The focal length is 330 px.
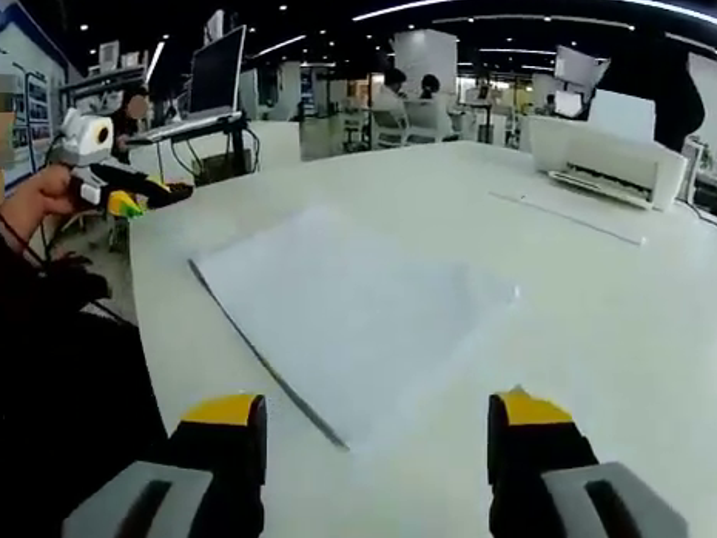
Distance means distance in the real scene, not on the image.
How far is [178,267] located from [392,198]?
345mm

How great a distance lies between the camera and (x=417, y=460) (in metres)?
0.14

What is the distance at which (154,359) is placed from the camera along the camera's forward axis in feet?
0.67

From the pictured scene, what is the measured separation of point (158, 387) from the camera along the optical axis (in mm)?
180

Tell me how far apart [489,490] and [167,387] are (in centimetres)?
20.2

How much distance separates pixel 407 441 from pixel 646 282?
33.4cm

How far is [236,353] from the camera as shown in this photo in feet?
0.71

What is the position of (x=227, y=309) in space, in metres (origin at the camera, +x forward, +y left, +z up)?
(0.259, 0.111, -0.035)

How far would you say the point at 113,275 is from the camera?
5.661ft

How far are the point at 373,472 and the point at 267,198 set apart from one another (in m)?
0.48

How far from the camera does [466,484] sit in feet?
0.42

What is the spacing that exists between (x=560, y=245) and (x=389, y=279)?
237 millimetres

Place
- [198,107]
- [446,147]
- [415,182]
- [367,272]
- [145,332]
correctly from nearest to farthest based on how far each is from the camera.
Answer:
[145,332]
[367,272]
[415,182]
[198,107]
[446,147]

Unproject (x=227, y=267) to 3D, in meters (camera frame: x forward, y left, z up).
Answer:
(0.322, 0.137, 0.000)

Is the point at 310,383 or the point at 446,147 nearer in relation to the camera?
the point at 310,383

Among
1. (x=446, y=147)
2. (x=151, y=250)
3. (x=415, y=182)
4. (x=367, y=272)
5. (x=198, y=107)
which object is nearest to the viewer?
(x=367, y=272)

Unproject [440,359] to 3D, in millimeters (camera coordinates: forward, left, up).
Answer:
(207, -54, -62)

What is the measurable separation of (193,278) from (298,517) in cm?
26.1

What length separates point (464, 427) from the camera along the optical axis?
159 millimetres

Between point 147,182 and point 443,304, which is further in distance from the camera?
point 147,182

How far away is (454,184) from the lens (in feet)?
1.97

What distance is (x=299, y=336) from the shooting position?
0.23 meters

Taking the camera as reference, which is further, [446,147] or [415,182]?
[446,147]
